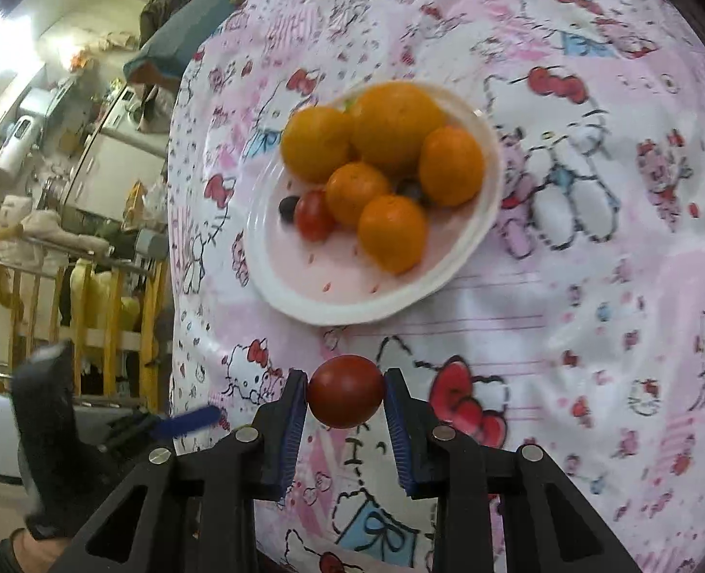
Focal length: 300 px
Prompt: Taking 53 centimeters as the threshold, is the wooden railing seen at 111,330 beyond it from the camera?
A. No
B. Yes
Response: B. Yes

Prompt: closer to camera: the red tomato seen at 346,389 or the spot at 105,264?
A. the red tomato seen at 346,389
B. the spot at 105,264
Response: A. the red tomato seen at 346,389

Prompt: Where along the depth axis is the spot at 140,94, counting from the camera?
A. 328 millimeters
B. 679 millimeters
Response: B. 679 millimeters

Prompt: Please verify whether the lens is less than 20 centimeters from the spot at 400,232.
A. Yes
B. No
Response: A. Yes

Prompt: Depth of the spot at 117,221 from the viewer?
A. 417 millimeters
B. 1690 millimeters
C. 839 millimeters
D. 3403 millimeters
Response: B. 1690 millimeters

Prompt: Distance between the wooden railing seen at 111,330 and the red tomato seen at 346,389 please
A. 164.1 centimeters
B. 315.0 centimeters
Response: A. 164.1 centimeters

